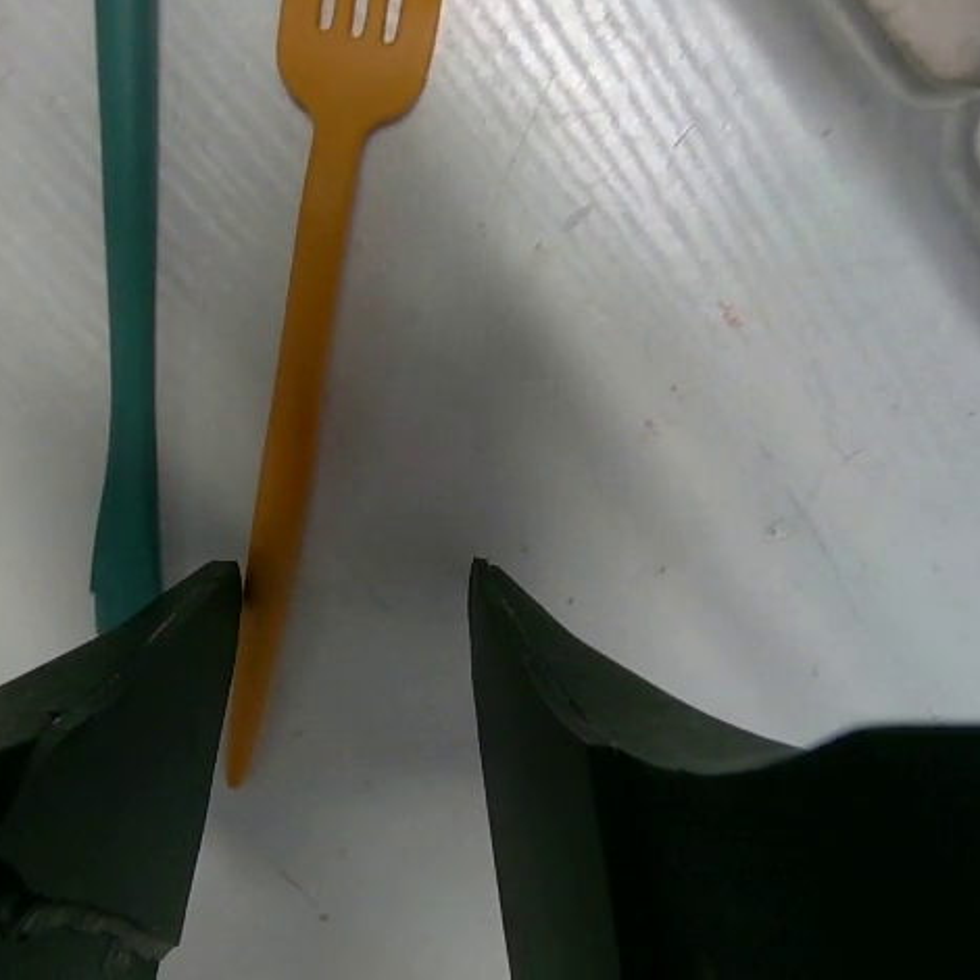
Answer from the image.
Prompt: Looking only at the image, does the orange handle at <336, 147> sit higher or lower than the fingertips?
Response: higher

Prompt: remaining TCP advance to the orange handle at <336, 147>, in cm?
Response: 3.8

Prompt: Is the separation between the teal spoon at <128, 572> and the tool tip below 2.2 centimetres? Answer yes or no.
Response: no

